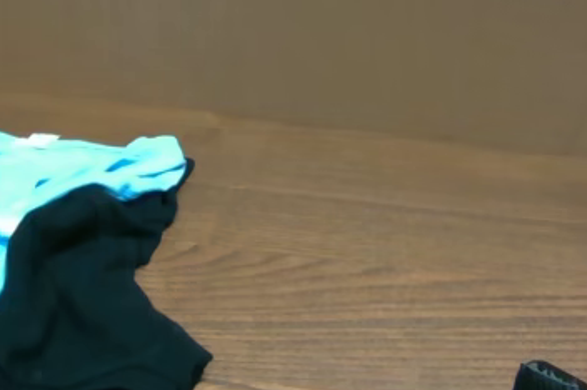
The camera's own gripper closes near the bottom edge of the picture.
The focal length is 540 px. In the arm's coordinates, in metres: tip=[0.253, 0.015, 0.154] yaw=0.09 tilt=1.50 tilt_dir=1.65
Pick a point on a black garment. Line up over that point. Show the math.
Black garment: at (82, 312)
Spot straight below the gripper: below the image
Offset right in the image ≈ -0.082 m
Offset up in the image ≈ 0.166 m
Image right, in the arm's axes = (cos(yaw), sin(yaw)) = (cos(0.09), sin(0.09)) = (0.996, 0.090)
Image up, in the arm's axes = (-sin(yaw), cos(yaw)) = (-0.090, 0.996)
Move = offset right × image right + offset up × image up = -0.082 × (0.996, 0.090) + 0.166 × (-0.090, 0.996) = (-0.097, 0.158) m
New position = tip + move = (0.253, 0.015) + (-0.097, 0.158) = (0.156, 0.173) m
Length of the move = √((-0.097)² + 0.158²) = 0.185 m
Already lined up (within 0.02 m)? 0.185 ≥ 0.02, so no
